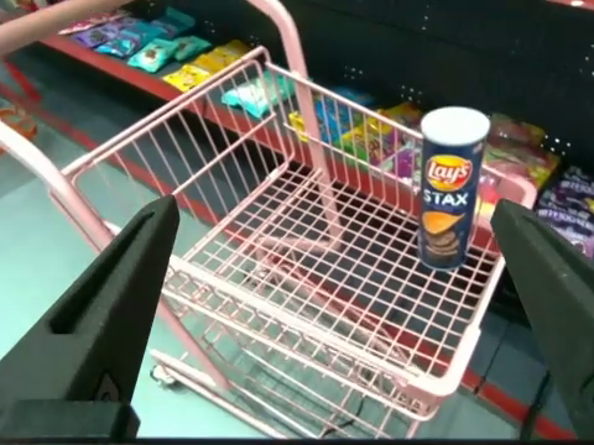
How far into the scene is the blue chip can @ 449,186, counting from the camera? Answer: approx. 44.0 cm
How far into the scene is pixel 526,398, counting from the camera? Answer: approx. 89.3 cm
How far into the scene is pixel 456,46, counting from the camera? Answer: approx. 83.2 cm
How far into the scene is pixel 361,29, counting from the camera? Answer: approx. 94.1 cm
